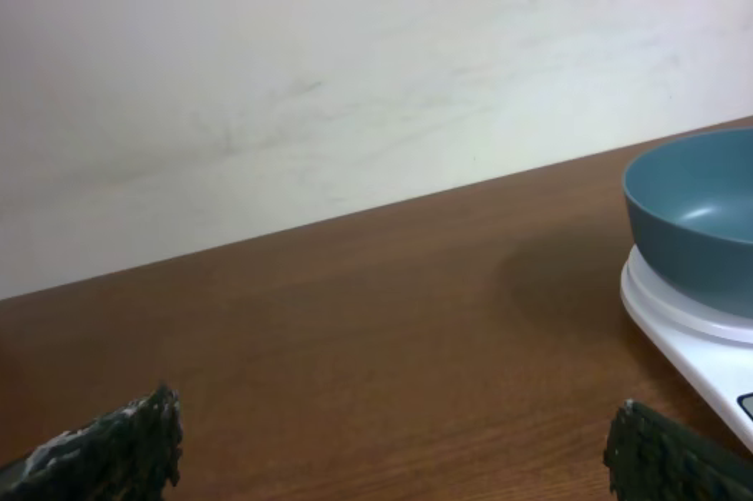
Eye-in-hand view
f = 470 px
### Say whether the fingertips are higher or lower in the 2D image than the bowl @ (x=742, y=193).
Lower.

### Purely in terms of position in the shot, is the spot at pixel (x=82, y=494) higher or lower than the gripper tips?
Lower.

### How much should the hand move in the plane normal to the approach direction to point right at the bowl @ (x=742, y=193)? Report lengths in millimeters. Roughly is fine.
Right: 258 mm, then down: 38 mm.

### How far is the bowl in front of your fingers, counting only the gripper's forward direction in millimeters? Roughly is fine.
265 mm.

